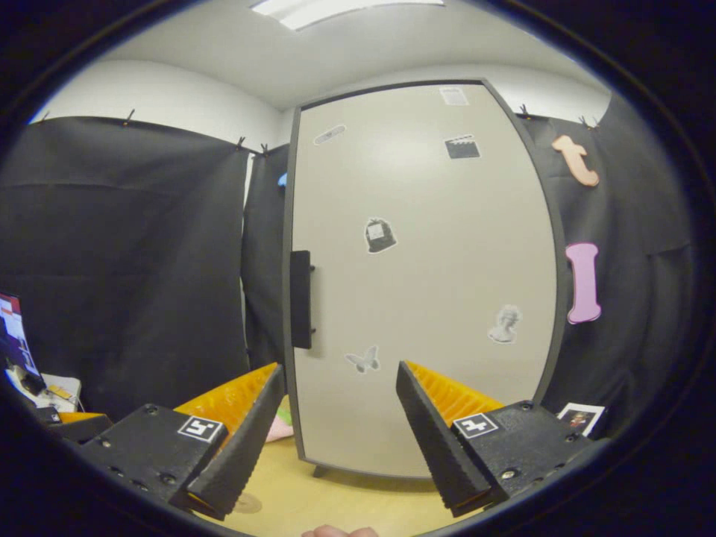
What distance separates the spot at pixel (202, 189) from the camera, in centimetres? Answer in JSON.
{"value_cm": 93.7}

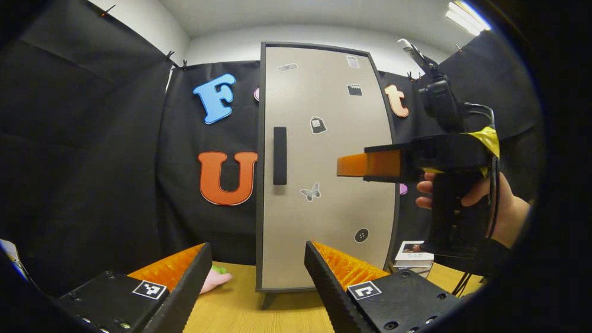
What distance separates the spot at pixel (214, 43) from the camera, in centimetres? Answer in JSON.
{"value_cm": 134.9}

